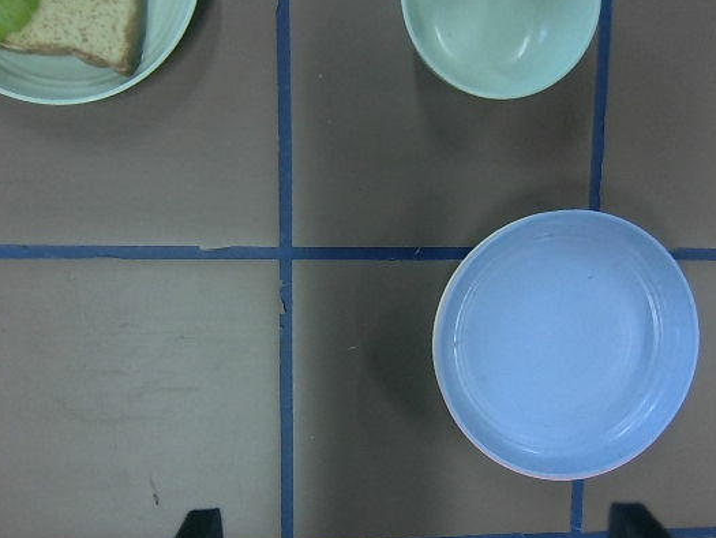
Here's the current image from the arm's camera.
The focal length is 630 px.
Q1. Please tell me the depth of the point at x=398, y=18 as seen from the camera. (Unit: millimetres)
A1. 476 millimetres

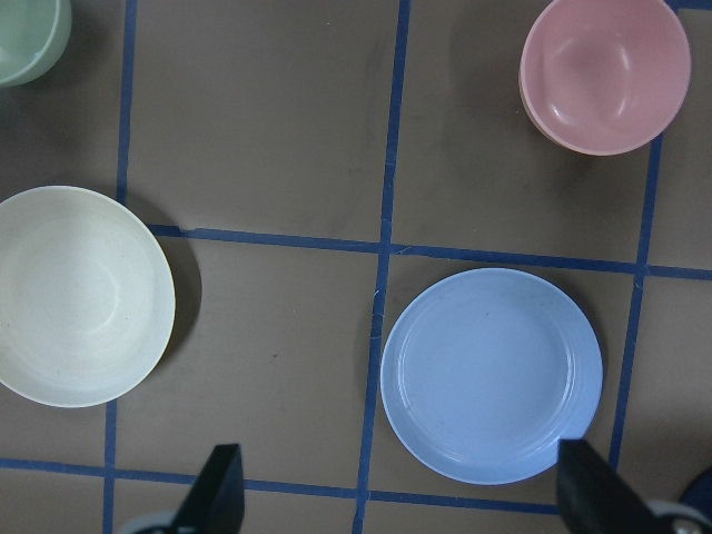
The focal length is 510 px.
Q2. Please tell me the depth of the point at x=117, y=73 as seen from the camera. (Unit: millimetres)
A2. 466 millimetres

